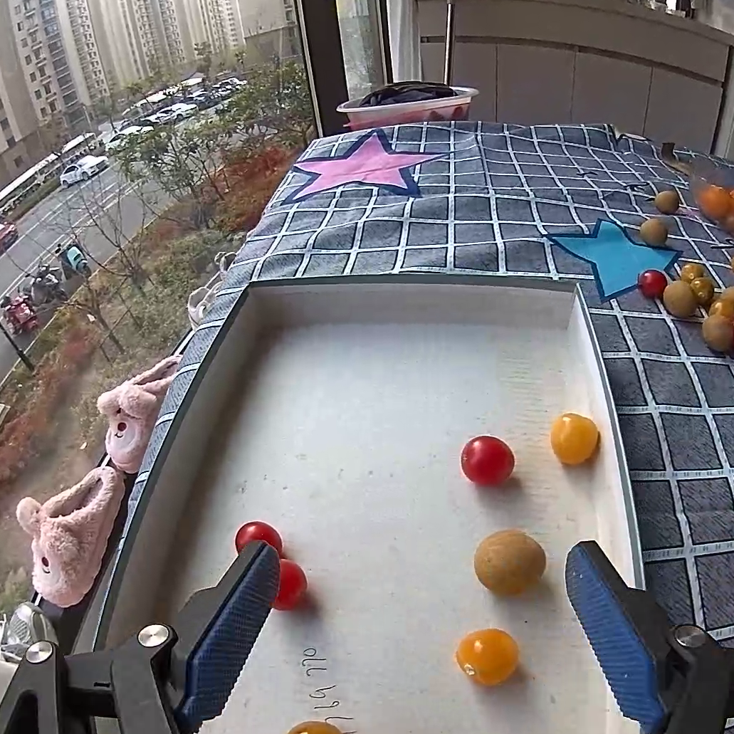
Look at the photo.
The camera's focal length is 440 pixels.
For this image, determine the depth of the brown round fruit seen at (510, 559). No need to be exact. 6 inches
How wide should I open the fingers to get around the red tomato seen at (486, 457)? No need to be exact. 1 inch
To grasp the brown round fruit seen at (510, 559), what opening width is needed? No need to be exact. 1 inch
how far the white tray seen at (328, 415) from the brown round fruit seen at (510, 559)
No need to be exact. 5 inches
